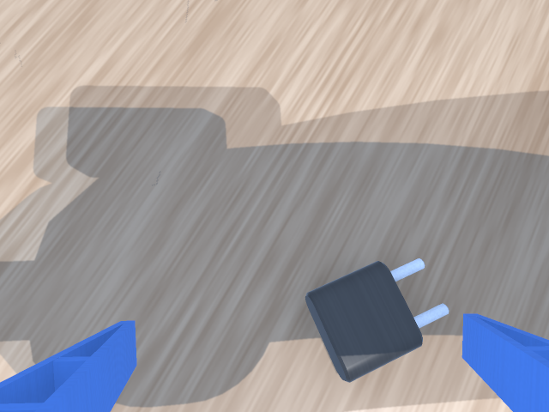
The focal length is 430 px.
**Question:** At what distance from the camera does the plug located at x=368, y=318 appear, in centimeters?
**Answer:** 15.6 cm.

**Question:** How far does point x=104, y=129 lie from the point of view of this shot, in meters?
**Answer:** 0.184 m.

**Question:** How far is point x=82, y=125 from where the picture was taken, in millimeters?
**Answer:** 184 mm.

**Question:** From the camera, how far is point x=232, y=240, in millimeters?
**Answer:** 175 mm.

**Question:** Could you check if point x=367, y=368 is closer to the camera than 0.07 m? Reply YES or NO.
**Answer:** NO.

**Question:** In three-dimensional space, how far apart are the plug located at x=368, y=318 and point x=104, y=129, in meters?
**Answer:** 0.132 m.

